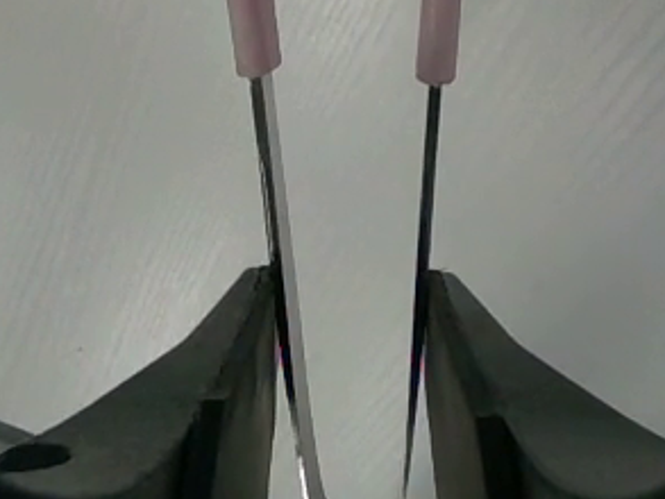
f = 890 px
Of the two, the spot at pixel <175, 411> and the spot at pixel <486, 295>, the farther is the spot at pixel <486, 295>.
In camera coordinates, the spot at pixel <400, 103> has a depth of 24.6 centimeters.
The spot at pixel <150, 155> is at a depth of 26.9 centimeters.
